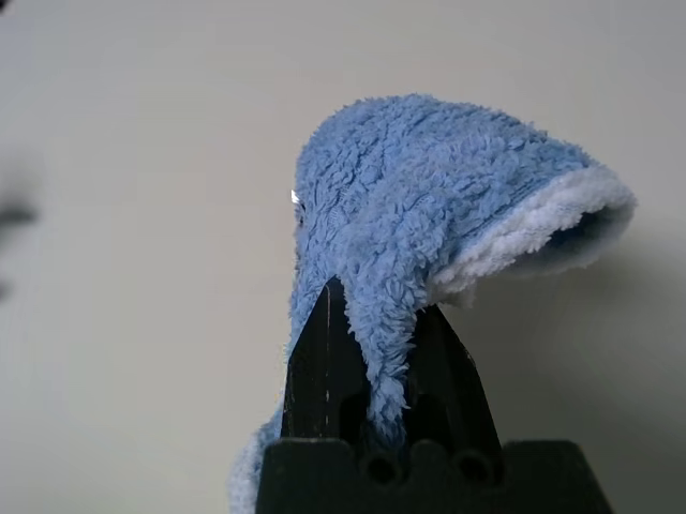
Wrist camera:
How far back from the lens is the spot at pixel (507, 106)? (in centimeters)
around 28.9 centimeters

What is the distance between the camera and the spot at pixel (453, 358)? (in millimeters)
around 88 millimeters

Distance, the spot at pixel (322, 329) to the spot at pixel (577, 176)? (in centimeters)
around 6.7 centimeters

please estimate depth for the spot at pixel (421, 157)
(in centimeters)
around 10.8 centimeters

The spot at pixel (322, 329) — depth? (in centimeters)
around 9.6 centimeters

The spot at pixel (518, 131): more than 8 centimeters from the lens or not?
yes

